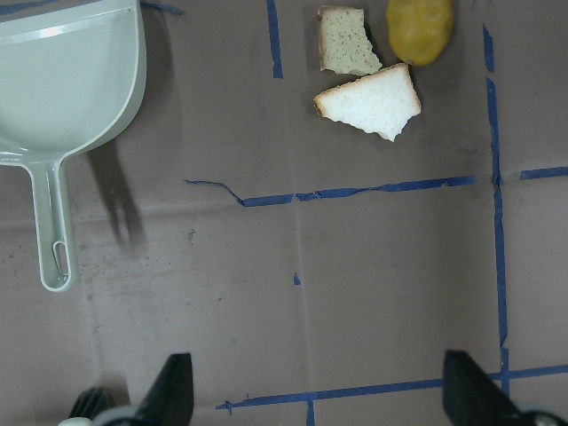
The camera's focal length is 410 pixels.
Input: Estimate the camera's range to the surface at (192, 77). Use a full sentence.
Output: The surface at (192, 77) appears at a camera distance of 46 cm.
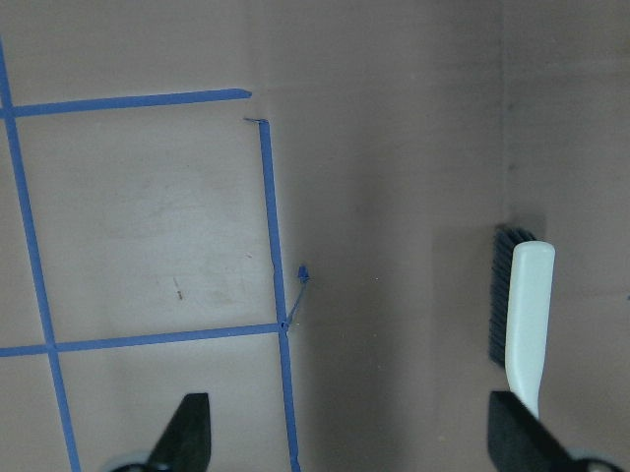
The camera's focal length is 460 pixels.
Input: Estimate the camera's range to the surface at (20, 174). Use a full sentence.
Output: The surface at (20, 174) appears at a camera distance of 45 cm.
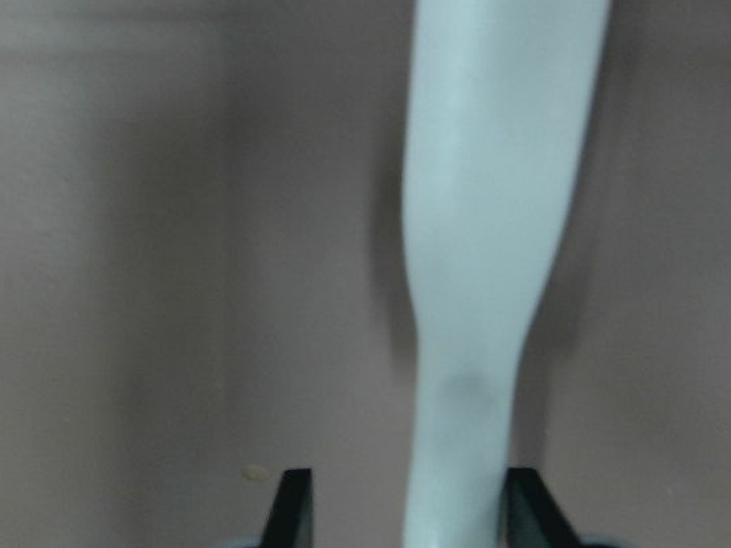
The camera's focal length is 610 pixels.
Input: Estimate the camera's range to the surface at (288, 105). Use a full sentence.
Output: The surface at (288, 105) appears at a camera distance of 19 cm.
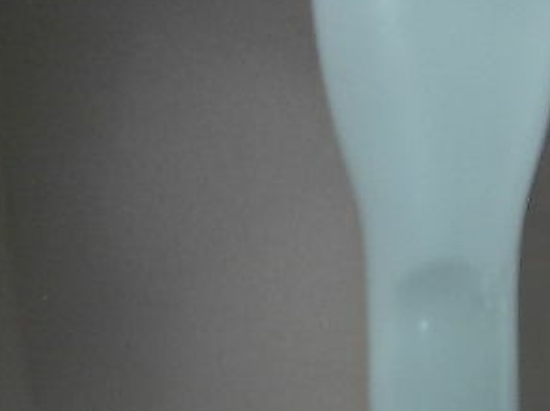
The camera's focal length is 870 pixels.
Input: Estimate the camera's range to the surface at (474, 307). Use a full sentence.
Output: The surface at (474, 307) appears at a camera distance of 13 cm.
